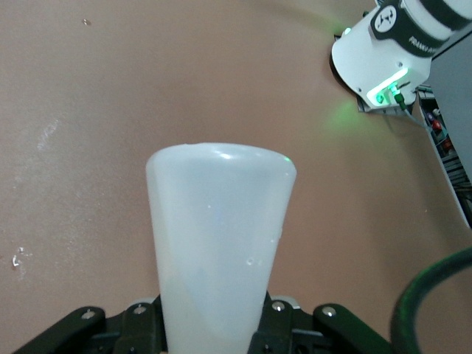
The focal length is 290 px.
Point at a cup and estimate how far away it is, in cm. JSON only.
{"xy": [220, 195], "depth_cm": 11.4}
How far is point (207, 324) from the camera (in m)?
0.110
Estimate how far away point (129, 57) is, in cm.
37.4
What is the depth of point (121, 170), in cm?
32.1
